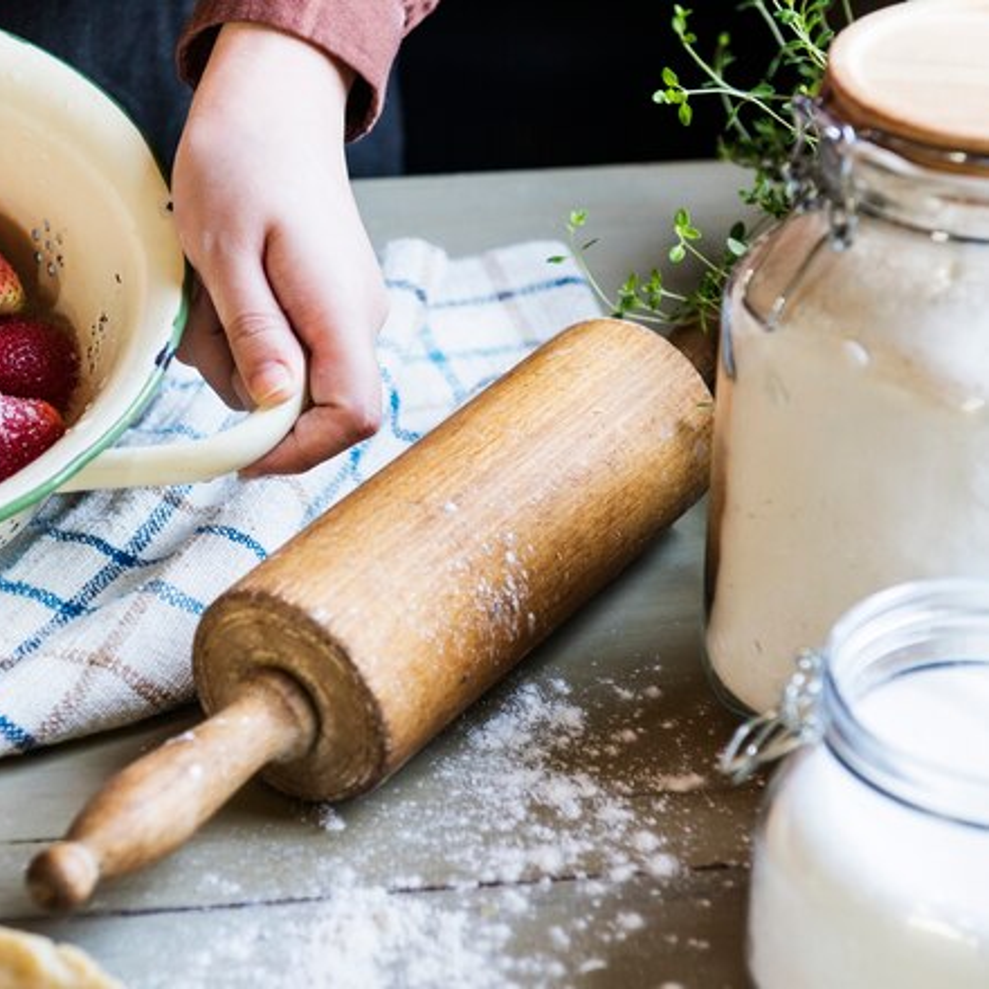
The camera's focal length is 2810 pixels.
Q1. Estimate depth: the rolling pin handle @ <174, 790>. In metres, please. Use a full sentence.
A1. In this image, the depth of the rolling pin handle @ <174, 790> is roughly 0.742 meters.

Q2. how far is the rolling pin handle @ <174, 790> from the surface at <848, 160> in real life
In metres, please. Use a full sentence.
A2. The vector from the surface at <848, 160> to the rolling pin handle @ <174, 790> has a length of 0.240 meters.

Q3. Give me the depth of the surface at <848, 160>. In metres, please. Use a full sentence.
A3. Along the camera's viewing axis, the surface at <848, 160> is 0.721 meters out.

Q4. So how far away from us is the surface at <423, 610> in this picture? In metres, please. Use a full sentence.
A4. The surface at <423, 610> has a depth from the camera of 0.794 meters.

